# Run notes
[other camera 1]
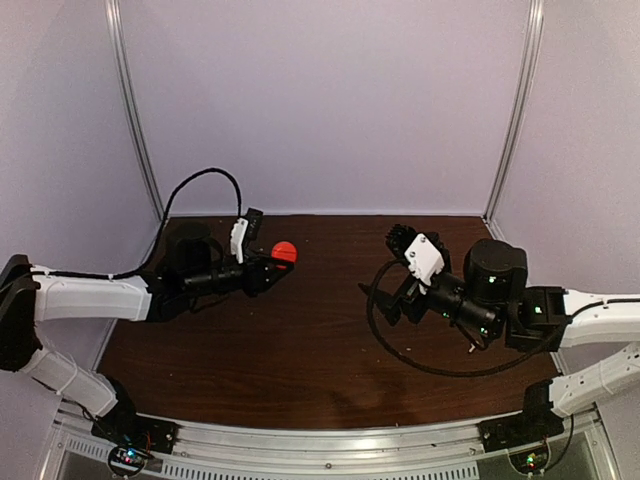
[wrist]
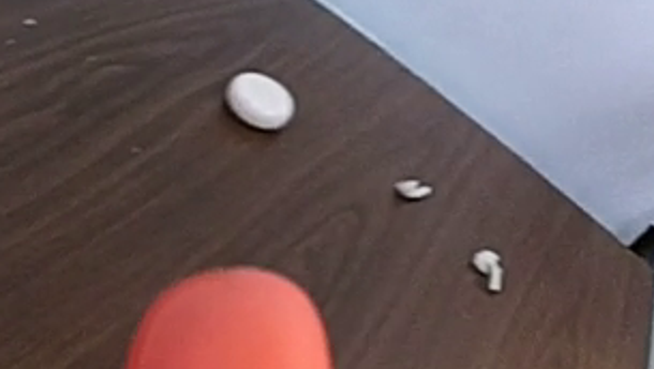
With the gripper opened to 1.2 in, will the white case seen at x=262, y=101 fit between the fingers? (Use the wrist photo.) No
